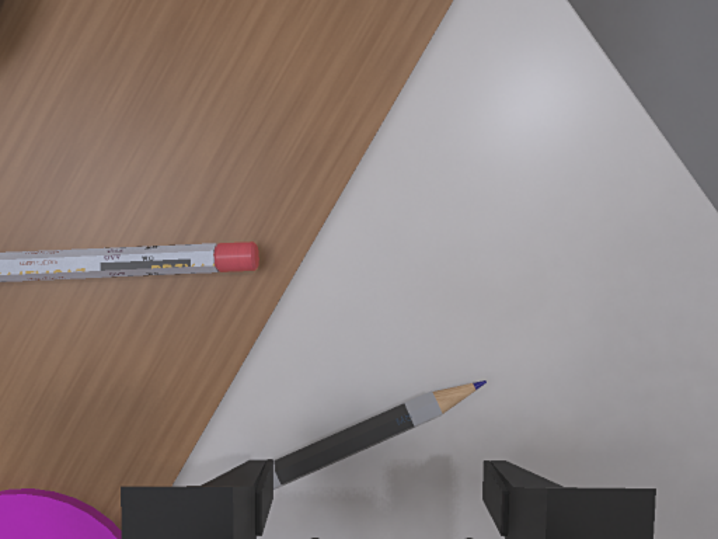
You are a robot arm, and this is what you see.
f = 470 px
distance from camera to the spot at pixel (x=624, y=365) ... 0.182 m
the pencil at (x=369, y=433) distance from the spot at pixel (x=187, y=267) ... 0.087 m
camera-to-pencil at (x=369, y=433) distance ... 0.171 m
the spot at pixel (x=187, y=267) depth ... 0.163 m
the spot at pixel (x=372, y=247) z-depth ... 0.177 m
direct distance the spot at pixel (x=72, y=79)–the spot at pixel (x=366, y=143) ... 0.107 m
